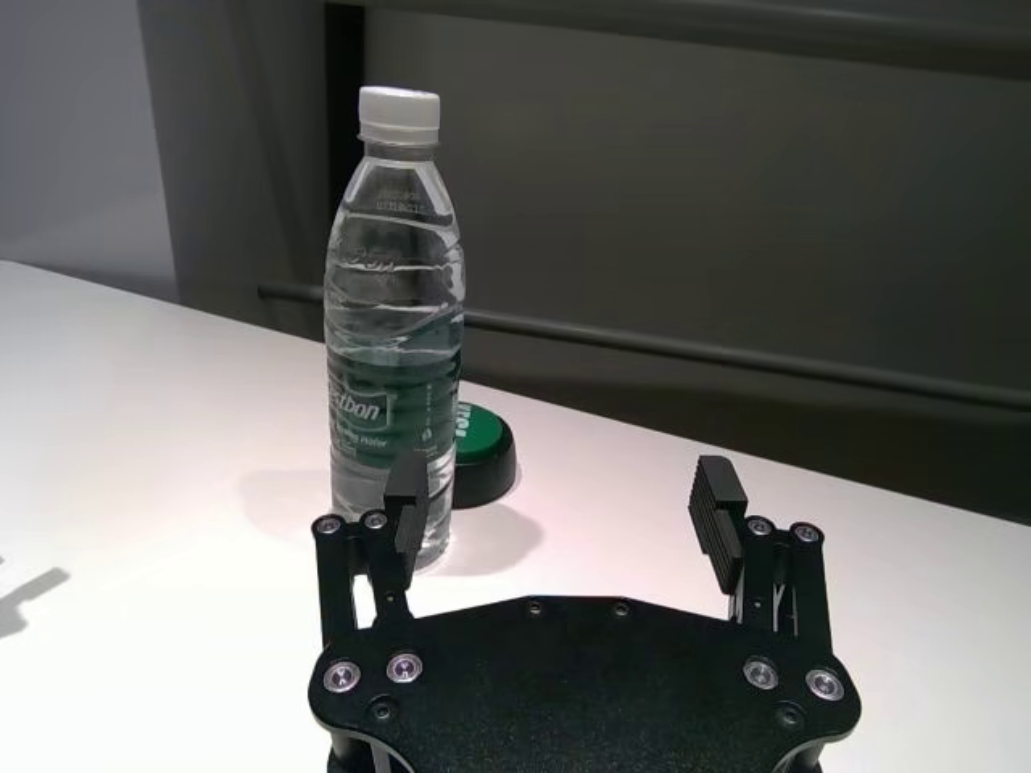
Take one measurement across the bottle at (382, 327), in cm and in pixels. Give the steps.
Physical span ≈ 5.8 cm
Edges: (324, 327), (463, 327)
Apparent span = 463 − 324 = 139 px
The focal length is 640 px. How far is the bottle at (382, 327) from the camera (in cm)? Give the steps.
Distance = focal length × physical span / apparent span = 640 × 5.8 / 139 = 26.7 cm
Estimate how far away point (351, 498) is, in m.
0.296
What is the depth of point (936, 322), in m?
0.825
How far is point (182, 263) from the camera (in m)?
0.633
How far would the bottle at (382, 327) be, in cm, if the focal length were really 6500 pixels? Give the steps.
Distance = focal length × physical span / apparent span = 6500 × 5.8 / 139 = 271.2 cm
